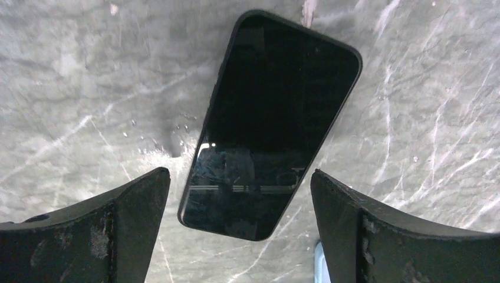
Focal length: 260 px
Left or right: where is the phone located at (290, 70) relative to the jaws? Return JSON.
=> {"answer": "right"}
